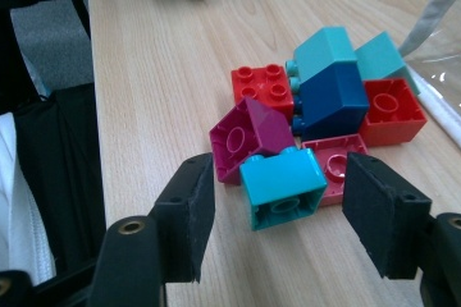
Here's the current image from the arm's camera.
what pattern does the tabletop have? It has a light wood grain with fine streaks.
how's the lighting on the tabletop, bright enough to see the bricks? yes, fairly even and bright enough
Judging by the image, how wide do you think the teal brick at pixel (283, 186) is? 31 mm
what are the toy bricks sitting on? a light wooden table
